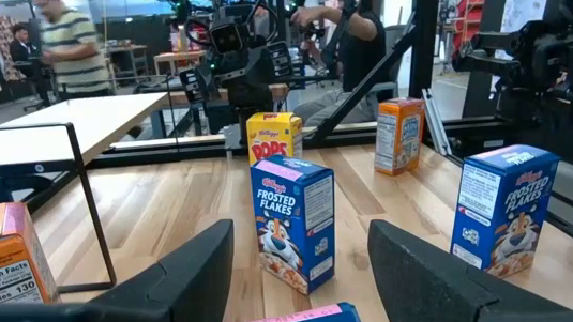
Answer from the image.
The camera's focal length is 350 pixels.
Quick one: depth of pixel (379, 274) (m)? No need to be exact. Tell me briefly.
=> Measured from the camera, pixel (379, 274) is 0.10 m away.
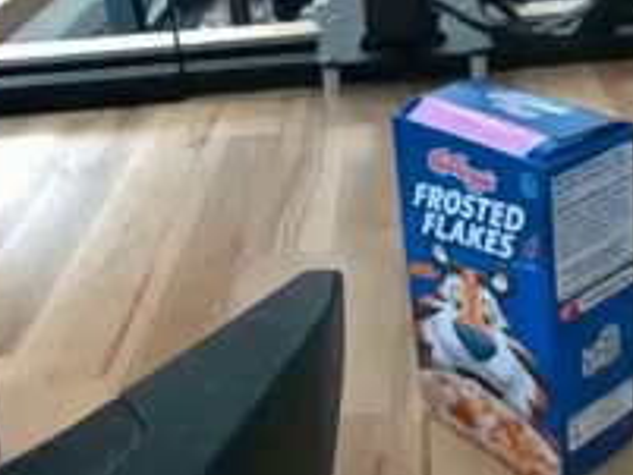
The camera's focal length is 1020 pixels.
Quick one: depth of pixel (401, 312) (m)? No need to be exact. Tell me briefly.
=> Measured from the camera, pixel (401, 312) is 0.46 m away.
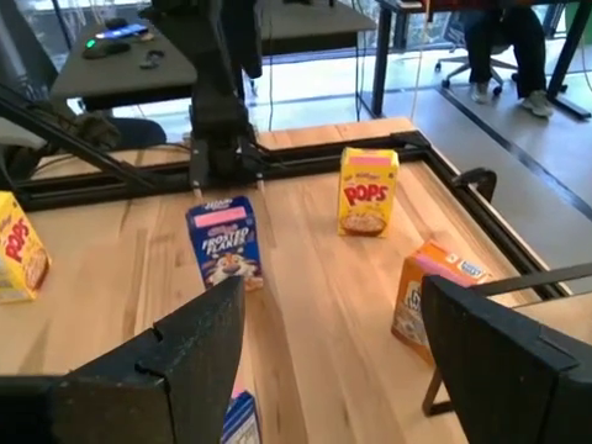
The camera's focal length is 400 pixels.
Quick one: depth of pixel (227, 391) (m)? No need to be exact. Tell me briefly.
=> Measured from the camera, pixel (227, 391) is 0.09 m away.
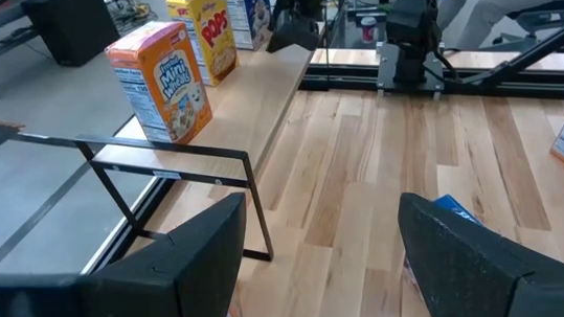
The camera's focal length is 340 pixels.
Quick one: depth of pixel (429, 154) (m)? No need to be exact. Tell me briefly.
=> Measured from the camera, pixel (429, 154) is 0.54 m away.
